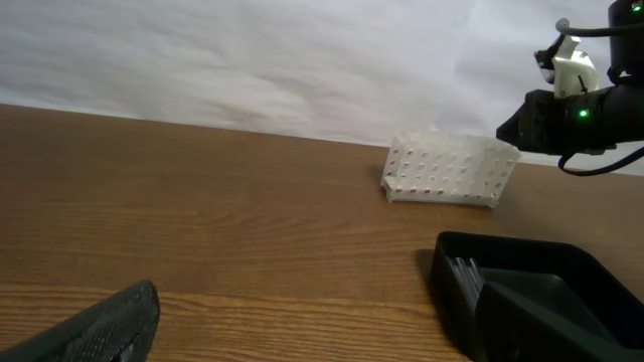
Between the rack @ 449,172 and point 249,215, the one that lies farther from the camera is the rack @ 449,172.
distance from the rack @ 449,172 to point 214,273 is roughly 343 millimetres
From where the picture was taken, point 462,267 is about 364 millimetres away.
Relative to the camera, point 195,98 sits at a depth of 586 millimetres.
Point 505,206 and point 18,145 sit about 742 millimetres from each other.
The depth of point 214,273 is 321 millimetres.
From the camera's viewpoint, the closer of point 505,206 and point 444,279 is point 444,279.
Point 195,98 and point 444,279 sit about 498 millimetres from each other.
